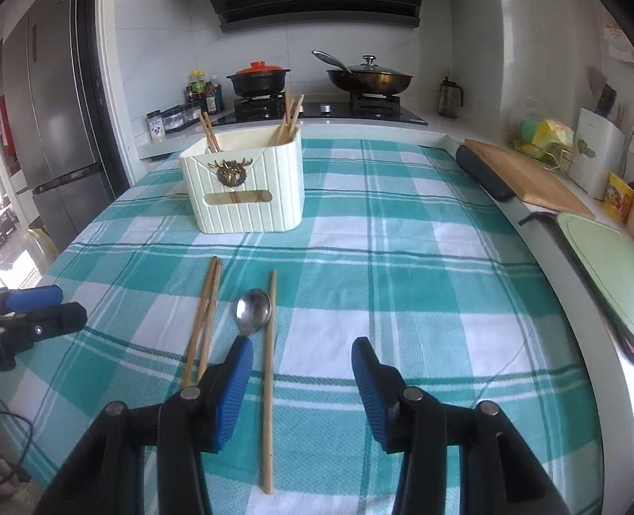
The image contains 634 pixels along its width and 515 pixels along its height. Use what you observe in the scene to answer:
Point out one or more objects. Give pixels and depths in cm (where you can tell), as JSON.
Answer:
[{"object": "metal spoon", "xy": [253, 312], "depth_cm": 24.8}, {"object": "single chopstick", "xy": [269, 379], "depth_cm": 20.4}, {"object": "fridge", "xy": [53, 115]}, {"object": "cream ribbed utensil box", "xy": [246, 185], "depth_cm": 32.7}, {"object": "wooden cutting board", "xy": [522, 174]}, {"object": "green tray", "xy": [604, 257]}]

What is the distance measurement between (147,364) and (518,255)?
0.505 meters

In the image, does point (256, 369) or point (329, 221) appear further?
point (329, 221)

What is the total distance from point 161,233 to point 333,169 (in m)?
0.369

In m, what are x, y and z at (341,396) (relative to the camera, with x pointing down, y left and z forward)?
(0.112, -0.022, 0.196)

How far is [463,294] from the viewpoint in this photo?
27.4cm

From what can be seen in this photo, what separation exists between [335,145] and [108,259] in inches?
23.59

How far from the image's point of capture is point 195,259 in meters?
0.335

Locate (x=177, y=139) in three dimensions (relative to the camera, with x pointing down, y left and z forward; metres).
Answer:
(-0.402, 0.457, 0.740)

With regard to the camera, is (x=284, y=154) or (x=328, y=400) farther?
(x=284, y=154)

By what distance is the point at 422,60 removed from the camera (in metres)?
0.934

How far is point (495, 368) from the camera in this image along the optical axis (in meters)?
0.199

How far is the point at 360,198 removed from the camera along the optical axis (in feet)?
1.463

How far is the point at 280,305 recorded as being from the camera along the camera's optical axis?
0.273 metres

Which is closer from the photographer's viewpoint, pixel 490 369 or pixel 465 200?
pixel 490 369

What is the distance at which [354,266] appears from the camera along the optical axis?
317 mm

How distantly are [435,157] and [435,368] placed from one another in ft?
1.988

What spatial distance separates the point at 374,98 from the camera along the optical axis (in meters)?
0.841
